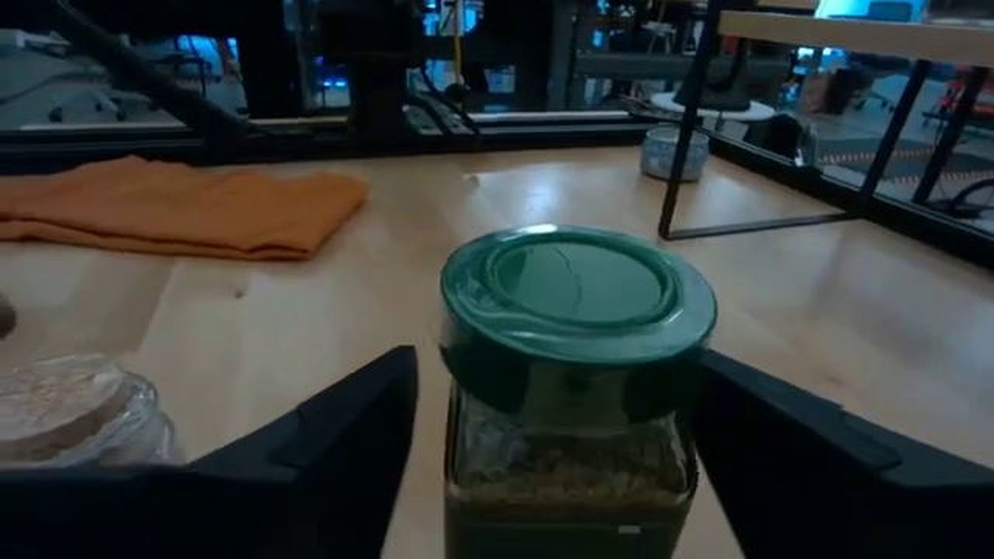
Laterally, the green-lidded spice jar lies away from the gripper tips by 0.3 cm to the right.
